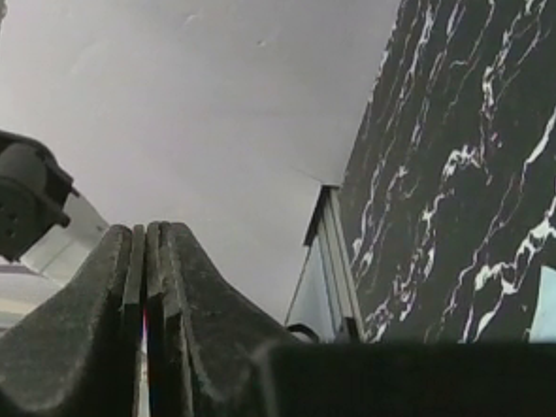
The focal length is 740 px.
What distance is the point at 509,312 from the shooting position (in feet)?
1.519

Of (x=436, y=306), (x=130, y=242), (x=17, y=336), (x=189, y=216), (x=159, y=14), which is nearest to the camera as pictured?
(x=17, y=336)

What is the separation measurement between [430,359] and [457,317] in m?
0.509

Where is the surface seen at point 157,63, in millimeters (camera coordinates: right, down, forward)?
(-135, -163, 818)

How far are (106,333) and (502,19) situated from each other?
0.489 m

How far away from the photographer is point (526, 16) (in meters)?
0.492

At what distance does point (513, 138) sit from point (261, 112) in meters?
0.415

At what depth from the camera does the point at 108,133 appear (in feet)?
2.853

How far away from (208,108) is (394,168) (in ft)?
0.837

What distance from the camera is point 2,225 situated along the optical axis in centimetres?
53.0

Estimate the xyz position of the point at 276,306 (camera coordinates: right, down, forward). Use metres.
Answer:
(-0.005, 0.133, 1.048)

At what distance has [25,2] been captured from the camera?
767 mm

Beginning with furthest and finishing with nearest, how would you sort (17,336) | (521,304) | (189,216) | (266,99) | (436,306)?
(189,216), (266,99), (436,306), (521,304), (17,336)

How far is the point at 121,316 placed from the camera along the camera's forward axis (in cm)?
10.5

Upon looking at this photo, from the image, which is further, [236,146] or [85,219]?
[236,146]

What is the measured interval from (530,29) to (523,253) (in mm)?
142

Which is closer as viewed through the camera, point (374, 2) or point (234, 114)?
point (374, 2)

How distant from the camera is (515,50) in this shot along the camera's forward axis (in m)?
0.500

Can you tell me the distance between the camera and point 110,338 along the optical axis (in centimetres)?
9.2

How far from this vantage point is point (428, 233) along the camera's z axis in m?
0.602

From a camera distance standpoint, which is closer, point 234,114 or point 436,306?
point 436,306

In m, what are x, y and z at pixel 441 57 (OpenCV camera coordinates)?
(0.134, -0.125, 0.629)

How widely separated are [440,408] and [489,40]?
543mm
